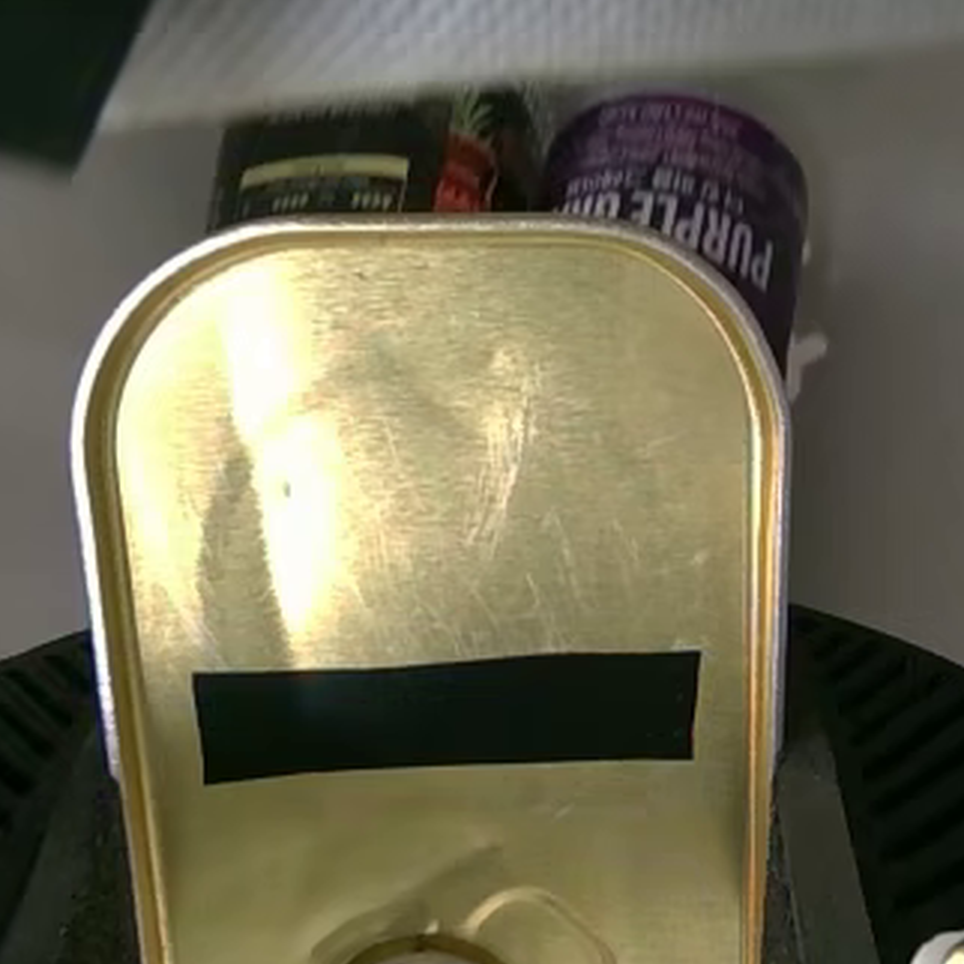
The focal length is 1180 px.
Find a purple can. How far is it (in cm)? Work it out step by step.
Location: (696, 187)
Edges: (578, 115), (801, 270)
Apparent size = sqrt((801 - 578)**2 + (270 - 115)**2) = 272 px
Real size ~ 5.4 cm
Depth = focal length * real size / apparent size = 1180 * 5.4 / 272 = 23.4 cm
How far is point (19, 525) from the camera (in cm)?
22.1
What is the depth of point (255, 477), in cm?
9.1
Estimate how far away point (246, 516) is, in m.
0.091
